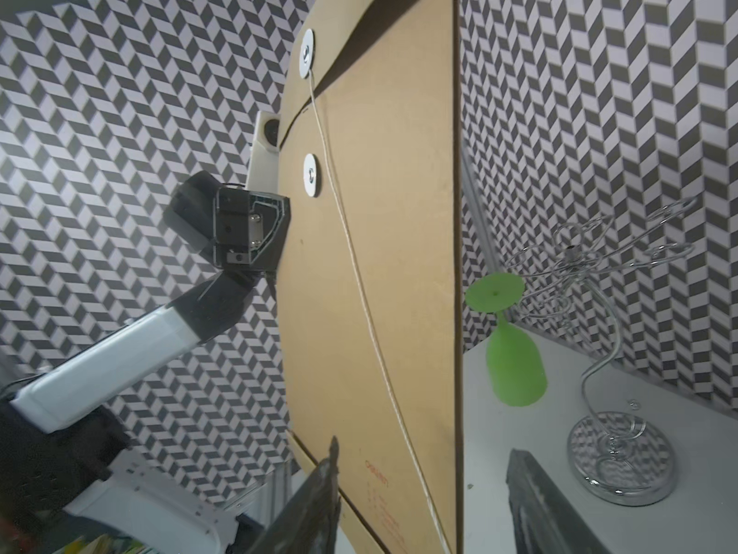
Q: How far are the point at <235, 195> and the point at <169, 460> from each other (centimetres)? Roughly is fine. Format: JSON
A: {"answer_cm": 68}
Q: How far are the point at <281, 234> and the point at <494, 123> from each other (centimetres)? Roughly is fine. Format: JSON
A: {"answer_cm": 58}
Q: How far are the point at <133, 129> and the point at <562, 77> from each other (centimetres)? Roughly is fine. Format: JSON
A: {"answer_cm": 75}
Q: hey which is further back, the point at <494, 123> or the point at <235, 195>
Format: JSON
A: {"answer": "point at <494, 123>"}
